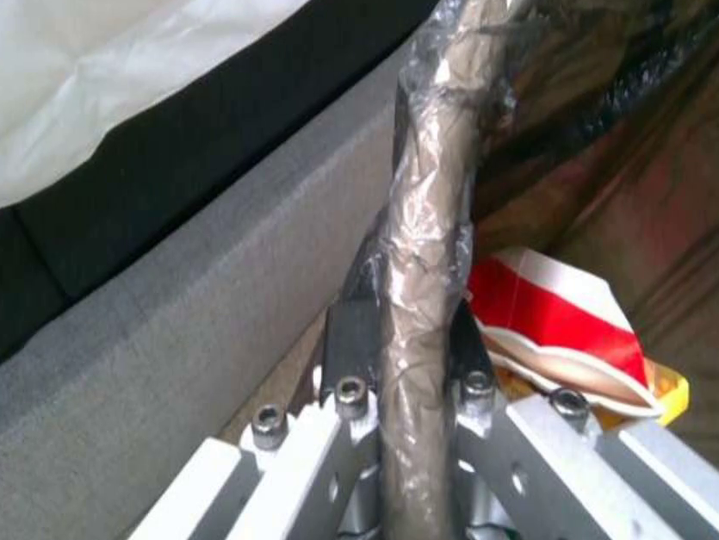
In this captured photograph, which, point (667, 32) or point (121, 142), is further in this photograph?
point (121, 142)

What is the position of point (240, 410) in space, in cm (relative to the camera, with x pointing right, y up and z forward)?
(-13.8, -12.2, 48.3)

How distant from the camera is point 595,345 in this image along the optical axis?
0.753ft

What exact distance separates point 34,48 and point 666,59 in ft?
0.91

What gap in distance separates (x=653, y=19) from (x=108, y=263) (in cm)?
36.0

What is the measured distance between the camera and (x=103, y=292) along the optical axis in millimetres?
334

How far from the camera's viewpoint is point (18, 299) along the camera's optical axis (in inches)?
11.16

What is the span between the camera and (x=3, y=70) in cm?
18.4

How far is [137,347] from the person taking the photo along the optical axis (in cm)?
34.7

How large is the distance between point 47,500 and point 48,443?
0.04 meters

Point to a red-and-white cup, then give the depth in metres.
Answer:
(561,325), 0.236 metres

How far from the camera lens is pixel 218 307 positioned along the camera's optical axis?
1.335ft

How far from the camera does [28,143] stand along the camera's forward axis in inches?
8.32

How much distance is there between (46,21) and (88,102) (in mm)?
43

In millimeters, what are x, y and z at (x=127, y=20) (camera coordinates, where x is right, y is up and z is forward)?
(-124, 99, 220)

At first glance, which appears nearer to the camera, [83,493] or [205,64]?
[205,64]

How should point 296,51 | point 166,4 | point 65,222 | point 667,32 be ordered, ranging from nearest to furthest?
point 667,32
point 166,4
point 65,222
point 296,51

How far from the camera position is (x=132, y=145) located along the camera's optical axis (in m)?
0.30
